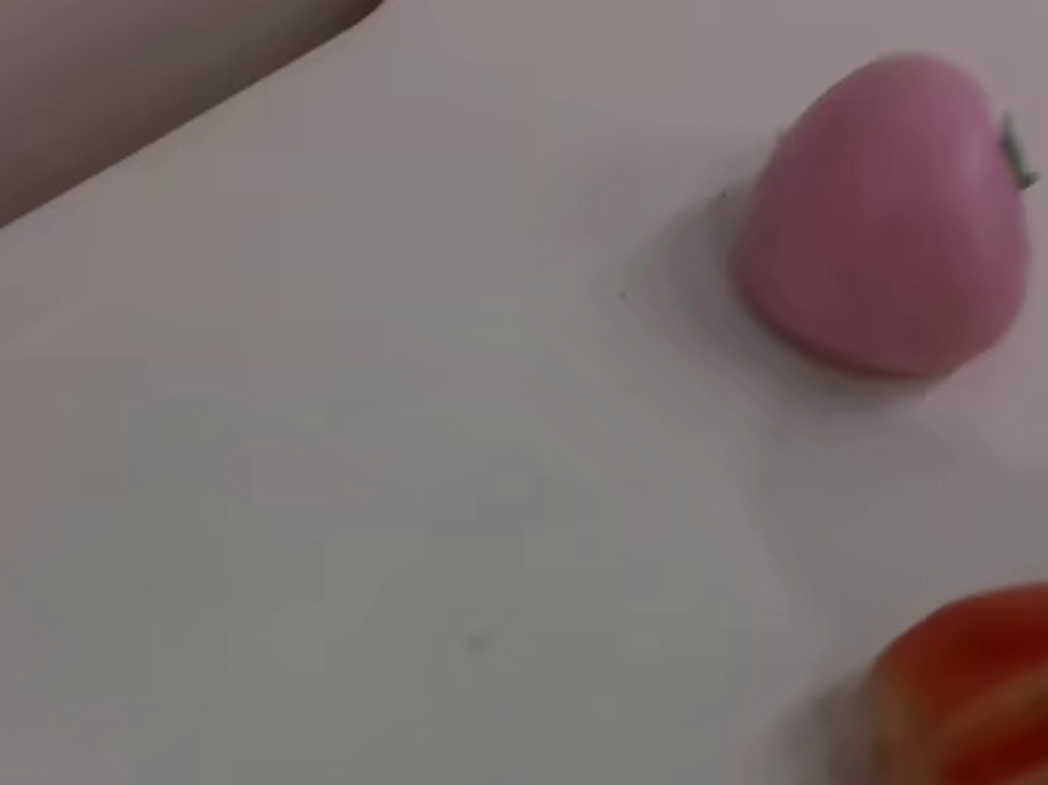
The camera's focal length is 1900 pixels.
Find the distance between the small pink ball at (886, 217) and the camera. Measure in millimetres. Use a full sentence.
Looking through the camera, the small pink ball at (886, 217) is about 391 millimetres away.
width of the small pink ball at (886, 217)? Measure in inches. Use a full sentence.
A gripper closing on the small pink ball at (886, 217) needs an opening of about 2.4 inches.
